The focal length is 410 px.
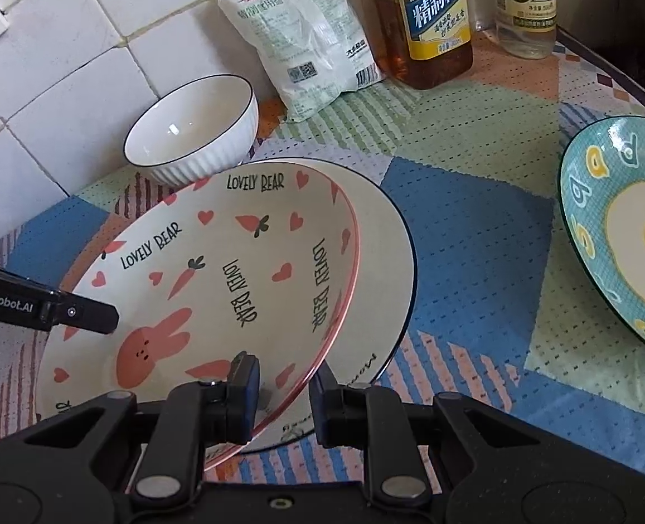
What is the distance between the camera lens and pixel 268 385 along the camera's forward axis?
0.15 m

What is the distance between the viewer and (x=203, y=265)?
0.22 meters

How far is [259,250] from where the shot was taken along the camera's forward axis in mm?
208

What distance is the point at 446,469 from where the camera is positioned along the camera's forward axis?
76 mm

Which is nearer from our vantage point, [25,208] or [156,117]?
[156,117]

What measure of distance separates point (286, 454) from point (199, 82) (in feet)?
1.05

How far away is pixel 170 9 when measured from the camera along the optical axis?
0.30 metres

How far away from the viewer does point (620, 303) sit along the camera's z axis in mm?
190

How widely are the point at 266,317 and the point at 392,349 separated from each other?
0.211 feet

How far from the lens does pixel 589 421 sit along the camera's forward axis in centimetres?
17.6

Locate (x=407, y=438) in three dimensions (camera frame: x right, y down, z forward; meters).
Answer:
(0.017, 0.033, 0.072)

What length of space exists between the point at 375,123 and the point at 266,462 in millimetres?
274

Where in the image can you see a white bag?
(297, 37)

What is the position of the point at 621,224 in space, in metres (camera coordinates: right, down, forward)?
(0.202, -0.026, 0.225)

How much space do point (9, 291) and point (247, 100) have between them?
240 mm

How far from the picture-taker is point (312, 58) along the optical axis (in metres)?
0.32

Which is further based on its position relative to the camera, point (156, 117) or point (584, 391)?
point (156, 117)

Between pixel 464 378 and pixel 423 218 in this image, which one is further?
pixel 423 218
